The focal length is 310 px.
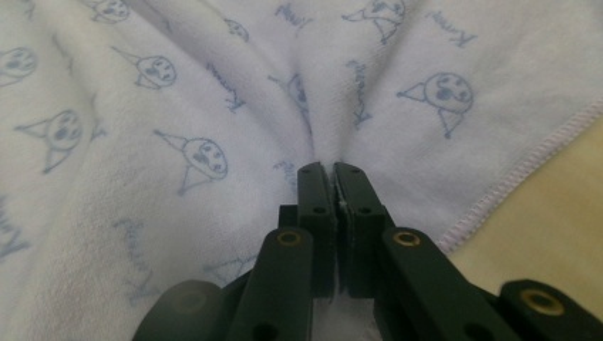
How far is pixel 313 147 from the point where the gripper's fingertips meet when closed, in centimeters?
2.4

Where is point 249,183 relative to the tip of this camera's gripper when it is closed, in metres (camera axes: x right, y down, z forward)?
(-0.029, -0.001, 0.012)

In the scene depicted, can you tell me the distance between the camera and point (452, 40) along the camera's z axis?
0.151 metres

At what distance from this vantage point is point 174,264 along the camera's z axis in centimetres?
10.5

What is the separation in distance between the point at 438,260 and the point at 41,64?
0.716ft

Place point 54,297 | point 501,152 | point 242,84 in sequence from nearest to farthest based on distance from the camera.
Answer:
point 54,297
point 501,152
point 242,84

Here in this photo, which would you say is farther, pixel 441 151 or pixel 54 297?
pixel 441 151

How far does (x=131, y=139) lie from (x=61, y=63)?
0.085 meters

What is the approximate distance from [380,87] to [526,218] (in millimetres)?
79

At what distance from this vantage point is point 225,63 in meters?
0.160

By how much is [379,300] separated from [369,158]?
0.062 metres

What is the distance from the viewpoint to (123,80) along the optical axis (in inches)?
6.19

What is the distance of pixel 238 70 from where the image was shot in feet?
0.511

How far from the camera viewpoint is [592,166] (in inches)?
4.22

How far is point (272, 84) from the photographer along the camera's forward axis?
0.487 ft

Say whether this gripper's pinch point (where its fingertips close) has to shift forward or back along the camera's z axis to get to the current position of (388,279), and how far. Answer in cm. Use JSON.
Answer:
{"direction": "back", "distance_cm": 4.4}

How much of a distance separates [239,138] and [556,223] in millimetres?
132

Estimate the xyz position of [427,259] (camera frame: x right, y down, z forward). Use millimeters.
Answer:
(26, 18, 63)

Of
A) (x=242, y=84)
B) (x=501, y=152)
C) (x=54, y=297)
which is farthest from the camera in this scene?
(x=242, y=84)

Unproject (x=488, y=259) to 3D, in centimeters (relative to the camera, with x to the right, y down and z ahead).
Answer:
(6.0, 2.8, 9.8)

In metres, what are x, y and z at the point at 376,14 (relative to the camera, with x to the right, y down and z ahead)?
(0.038, -0.078, 0.155)

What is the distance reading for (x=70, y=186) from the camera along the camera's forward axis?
13.1 centimetres

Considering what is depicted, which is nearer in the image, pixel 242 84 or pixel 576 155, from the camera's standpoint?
pixel 576 155

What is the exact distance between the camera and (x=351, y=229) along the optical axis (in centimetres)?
7.9

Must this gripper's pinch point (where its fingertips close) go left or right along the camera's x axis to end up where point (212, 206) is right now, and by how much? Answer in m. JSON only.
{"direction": "left", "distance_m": 0.043}

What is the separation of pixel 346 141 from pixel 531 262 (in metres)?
0.080

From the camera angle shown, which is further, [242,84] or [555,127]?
[242,84]
